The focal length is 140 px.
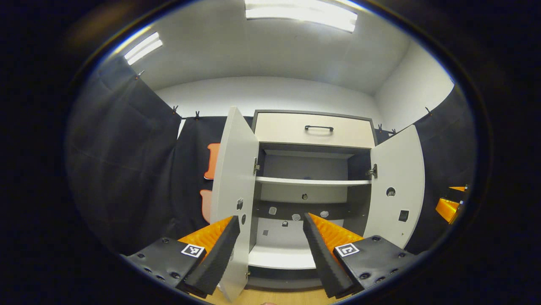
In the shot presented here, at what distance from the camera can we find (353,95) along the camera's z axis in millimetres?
1837

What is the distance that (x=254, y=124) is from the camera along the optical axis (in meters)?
0.539

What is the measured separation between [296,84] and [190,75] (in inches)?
81.18

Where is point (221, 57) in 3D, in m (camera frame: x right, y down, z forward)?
(-0.794, -1.800, 1.575)

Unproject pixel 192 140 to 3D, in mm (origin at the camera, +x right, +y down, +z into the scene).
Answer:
(-623, -123, 951)

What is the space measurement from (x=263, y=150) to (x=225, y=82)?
6.975 feet

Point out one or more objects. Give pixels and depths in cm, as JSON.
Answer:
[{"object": "white bottom board", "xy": [281, 256], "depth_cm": 51.9}, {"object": "black handle", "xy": [318, 127], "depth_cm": 49.7}, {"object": "white shelf", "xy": [312, 182], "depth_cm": 42.7}]

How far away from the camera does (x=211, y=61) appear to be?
5.317 ft

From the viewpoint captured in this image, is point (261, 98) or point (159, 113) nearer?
point (159, 113)

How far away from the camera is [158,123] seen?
0.692 m

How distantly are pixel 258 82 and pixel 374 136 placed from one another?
2.150 meters

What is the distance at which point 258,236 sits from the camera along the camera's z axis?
66.4cm

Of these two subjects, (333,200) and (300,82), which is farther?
(300,82)

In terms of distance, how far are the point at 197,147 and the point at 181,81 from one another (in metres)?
2.427

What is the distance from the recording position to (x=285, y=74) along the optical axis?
200.9 cm

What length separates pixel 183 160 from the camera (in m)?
0.856

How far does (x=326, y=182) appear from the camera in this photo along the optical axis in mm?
422
